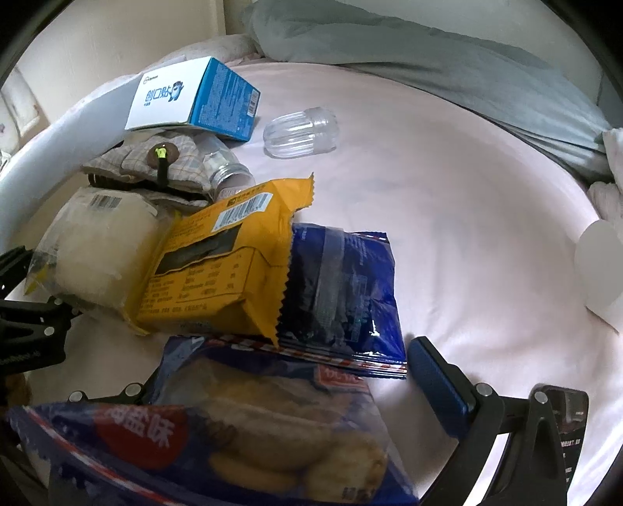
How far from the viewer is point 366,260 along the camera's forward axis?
0.103m

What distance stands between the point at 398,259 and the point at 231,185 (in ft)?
0.385

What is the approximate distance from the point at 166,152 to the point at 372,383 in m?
0.159

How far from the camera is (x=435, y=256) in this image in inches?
4.85

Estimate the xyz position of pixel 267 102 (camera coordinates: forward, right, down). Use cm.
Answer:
(26.3, -5.5, -22.8)

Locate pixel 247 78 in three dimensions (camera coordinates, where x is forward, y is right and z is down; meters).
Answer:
(0.378, -0.129, -0.411)

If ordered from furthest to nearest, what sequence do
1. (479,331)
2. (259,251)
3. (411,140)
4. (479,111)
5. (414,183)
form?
(479,111)
(411,140)
(414,183)
(479,331)
(259,251)

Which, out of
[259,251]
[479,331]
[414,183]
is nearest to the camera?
[259,251]

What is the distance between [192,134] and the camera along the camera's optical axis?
0.442 feet

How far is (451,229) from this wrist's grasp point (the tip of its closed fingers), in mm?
112

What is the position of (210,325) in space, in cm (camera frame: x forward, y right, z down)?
(7.5, -3.3, 1.8)

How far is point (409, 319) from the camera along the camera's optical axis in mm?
103

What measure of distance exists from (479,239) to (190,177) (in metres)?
0.186

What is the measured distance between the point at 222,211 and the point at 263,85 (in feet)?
1.258

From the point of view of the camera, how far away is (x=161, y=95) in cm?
10.7

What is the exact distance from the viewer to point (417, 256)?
0.404 ft

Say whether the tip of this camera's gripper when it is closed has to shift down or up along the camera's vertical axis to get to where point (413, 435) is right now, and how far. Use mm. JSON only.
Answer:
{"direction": "down", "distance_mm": 32}

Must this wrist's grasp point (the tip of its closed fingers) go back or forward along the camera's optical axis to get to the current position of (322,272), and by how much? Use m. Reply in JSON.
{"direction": "back", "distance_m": 0.033}

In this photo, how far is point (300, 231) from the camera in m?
0.105

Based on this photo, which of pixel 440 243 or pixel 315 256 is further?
pixel 440 243

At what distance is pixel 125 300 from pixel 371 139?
230 millimetres

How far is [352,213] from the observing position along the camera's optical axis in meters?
0.141

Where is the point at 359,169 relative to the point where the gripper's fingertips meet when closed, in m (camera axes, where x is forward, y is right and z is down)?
(0.039, 0.037, -0.114)

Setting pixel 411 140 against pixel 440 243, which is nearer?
pixel 440 243

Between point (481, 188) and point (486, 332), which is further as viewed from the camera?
point (481, 188)

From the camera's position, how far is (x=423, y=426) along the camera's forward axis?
78 mm
